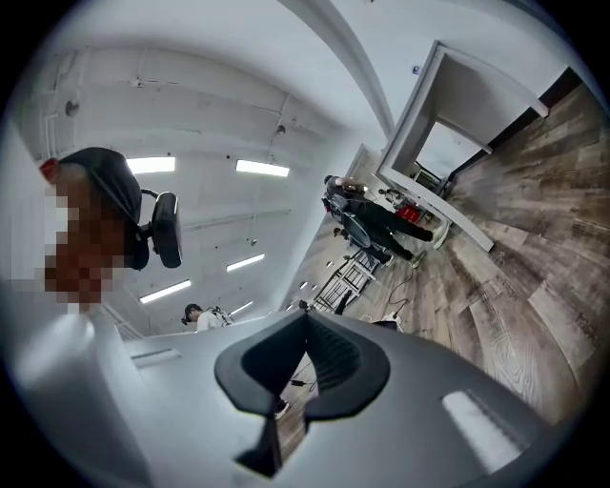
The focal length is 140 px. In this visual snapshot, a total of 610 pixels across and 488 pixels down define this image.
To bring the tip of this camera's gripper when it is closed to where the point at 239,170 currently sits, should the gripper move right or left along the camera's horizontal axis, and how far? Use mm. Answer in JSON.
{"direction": "left", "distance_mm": 1053}

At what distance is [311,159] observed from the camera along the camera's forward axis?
11.695 ft

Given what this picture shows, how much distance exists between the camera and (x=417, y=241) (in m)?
1.96

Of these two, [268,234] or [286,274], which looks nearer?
[268,234]

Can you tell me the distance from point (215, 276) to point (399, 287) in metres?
4.96

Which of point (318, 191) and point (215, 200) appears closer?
point (215, 200)

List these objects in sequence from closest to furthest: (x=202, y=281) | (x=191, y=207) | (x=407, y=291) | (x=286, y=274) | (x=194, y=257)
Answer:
(x=407, y=291) → (x=191, y=207) → (x=194, y=257) → (x=202, y=281) → (x=286, y=274)

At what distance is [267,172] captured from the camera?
2464 millimetres

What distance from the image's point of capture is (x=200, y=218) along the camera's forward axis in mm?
2614

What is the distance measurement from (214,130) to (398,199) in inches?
192.13

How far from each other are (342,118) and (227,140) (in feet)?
6.90

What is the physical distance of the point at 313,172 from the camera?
12.197 ft

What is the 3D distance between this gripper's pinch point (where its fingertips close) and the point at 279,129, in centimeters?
282.1

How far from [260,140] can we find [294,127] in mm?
797

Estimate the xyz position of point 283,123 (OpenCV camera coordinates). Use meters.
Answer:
(-0.418, -2.154, 2.178)

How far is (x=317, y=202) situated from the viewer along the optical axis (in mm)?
3929

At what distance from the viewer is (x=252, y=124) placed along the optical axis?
2.01 meters

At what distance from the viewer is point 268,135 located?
237.2 cm

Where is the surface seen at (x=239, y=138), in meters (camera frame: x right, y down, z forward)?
(-1.171, -1.810, 2.084)

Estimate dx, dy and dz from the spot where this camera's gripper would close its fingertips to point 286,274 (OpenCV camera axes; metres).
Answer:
(-0.811, 1.258, 5.642)

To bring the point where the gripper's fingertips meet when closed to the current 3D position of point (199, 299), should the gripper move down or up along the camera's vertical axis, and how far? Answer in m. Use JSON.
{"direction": "down", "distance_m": 2.032}

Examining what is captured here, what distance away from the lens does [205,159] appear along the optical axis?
1959 millimetres

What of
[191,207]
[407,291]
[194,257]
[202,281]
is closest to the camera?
[407,291]

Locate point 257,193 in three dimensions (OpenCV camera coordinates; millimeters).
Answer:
(-1184, -1187, 3311)

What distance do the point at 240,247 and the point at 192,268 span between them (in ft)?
5.06

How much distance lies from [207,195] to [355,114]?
9.777ft

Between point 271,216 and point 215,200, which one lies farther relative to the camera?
point 271,216
